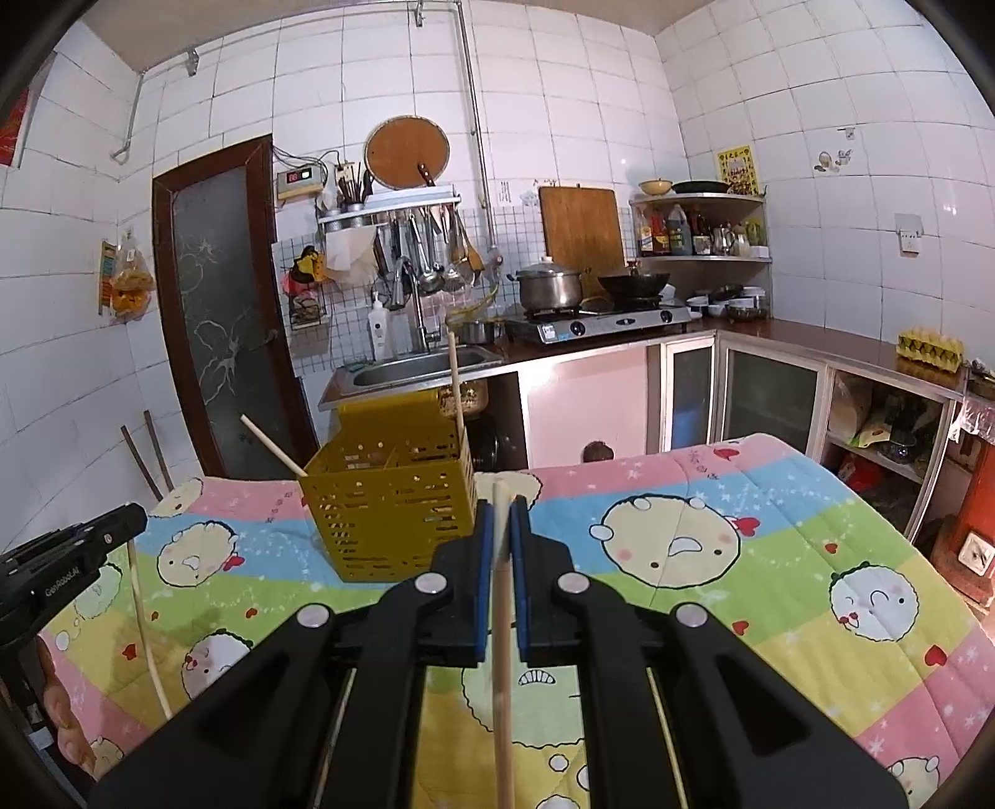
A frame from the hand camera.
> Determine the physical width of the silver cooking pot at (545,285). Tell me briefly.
I'd estimate 23.6 cm.
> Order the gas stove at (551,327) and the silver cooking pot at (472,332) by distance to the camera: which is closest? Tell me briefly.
The gas stove, by the look of it.
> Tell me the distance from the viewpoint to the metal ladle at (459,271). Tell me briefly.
About 152.8 cm.
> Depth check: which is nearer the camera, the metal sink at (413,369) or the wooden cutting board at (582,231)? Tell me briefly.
It looks like the metal sink is nearer.
